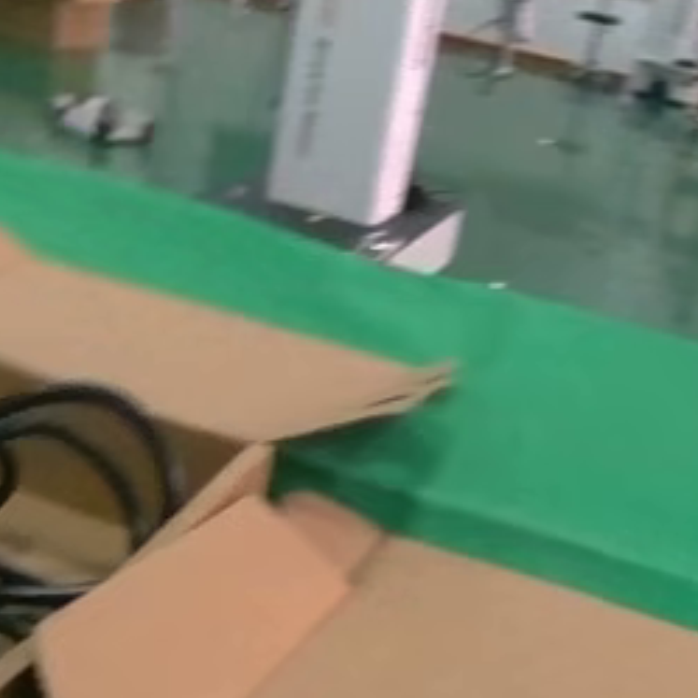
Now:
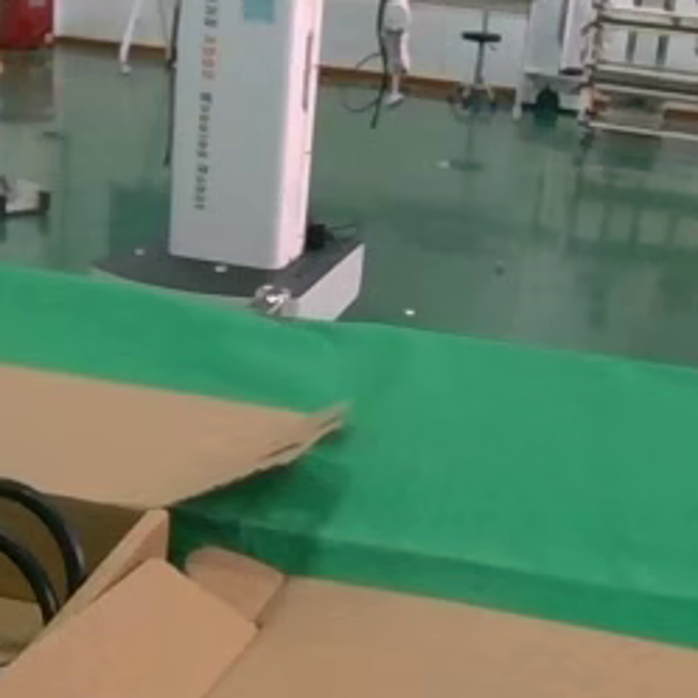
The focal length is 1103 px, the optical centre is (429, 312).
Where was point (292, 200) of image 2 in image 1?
[396, 157]
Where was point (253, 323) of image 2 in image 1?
[360, 268]
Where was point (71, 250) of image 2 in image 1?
[170, 183]
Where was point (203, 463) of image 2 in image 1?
[303, 404]
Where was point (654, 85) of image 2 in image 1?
out of view
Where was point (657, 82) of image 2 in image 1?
out of view
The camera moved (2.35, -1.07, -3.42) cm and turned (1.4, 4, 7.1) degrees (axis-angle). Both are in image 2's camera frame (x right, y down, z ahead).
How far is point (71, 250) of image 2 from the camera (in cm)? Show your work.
Same point in image 1: (170, 183)
Lens distortion: small
Corrected for the turn = (170, 183) rotated by (-1.4, -4, -7.1) degrees = (75, 246)
Shift in x = 75 - 71 = 4 px, too small to triangulate
Estimated depth ≈ 351.8 cm
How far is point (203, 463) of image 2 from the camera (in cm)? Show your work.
Same point in image 1: (303, 404)
Lens distortion: small
Corrected for the turn = (303, 404) rotated by (-1.4, -4, -7.1) degrees = (238, 452)
Shift in x = 238 - 203 = 35 px
Pixels from centre = 238 - 429 = -191 px
Depth = (focal length · move right - pixels from centre · move ahead) / shift = (1103 · 2.35 - (-191) · (-3.42)) / 35 = (2592.05 - 653.22) / 35 = 1938.83 / 35 = 55.4 cm
